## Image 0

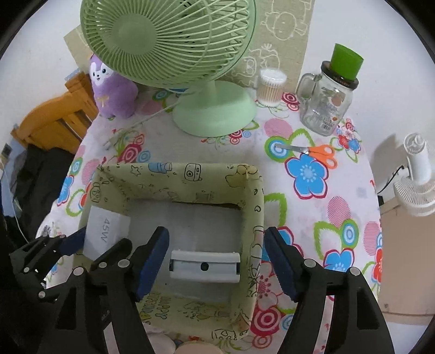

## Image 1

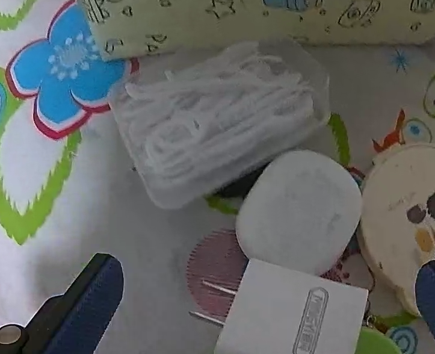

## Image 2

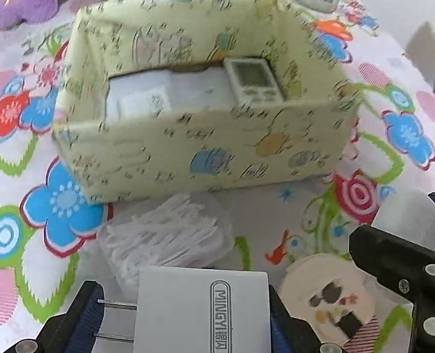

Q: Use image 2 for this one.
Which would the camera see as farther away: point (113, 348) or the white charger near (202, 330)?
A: Point (113, 348) sits farther back.
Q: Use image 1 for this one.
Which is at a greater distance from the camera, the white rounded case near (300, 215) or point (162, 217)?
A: I think point (162, 217).
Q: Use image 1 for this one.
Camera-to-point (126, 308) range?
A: Somewhere near 5.9 in.
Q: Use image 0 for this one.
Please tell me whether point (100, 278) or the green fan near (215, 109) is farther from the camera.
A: That would be the green fan near (215, 109).
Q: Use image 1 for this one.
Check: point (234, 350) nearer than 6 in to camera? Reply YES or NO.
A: YES
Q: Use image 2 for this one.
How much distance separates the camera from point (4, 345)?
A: That's 6.7 in.
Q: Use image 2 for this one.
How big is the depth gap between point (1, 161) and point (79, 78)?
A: Point (1, 161) sits 2.3 in further back.
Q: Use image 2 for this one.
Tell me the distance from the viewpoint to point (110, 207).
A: Roughly 9.4 in from the viewpoint.
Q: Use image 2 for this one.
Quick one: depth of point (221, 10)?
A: Approximately 10.3 in.
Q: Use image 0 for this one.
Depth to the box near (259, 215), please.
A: The box near (259, 215) sits about 5.3 in away.
